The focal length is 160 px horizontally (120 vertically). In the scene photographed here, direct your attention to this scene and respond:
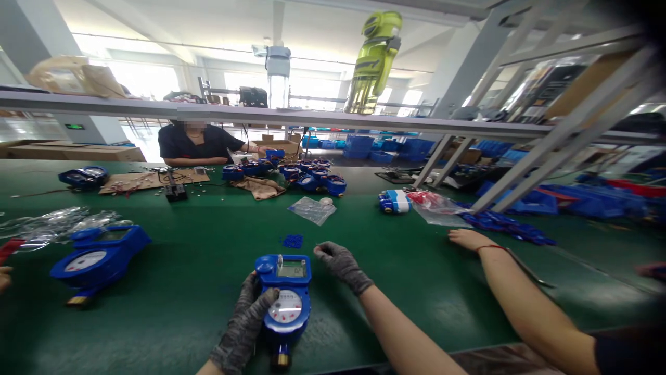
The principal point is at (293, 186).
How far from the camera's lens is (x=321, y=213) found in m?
0.657

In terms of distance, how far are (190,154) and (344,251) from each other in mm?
1316

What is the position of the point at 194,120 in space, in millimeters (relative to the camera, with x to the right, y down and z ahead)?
(-674, -595, 1094)

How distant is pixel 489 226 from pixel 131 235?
1.277m

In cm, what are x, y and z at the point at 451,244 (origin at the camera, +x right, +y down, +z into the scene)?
(57.6, 27.6, 58.9)

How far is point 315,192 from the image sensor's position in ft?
2.806

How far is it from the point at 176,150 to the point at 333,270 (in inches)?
52.65

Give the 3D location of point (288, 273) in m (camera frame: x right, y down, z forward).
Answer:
(-0.010, 0.227, 0.320)

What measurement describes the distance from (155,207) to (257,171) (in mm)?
554

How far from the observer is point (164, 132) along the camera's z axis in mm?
1082

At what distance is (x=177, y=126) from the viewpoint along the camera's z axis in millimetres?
1078

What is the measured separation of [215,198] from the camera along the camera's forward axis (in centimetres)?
78.3

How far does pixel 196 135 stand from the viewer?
1.159 m

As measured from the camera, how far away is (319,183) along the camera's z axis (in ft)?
2.743

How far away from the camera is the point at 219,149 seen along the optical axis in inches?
50.51

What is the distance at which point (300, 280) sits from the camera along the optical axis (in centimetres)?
30.3
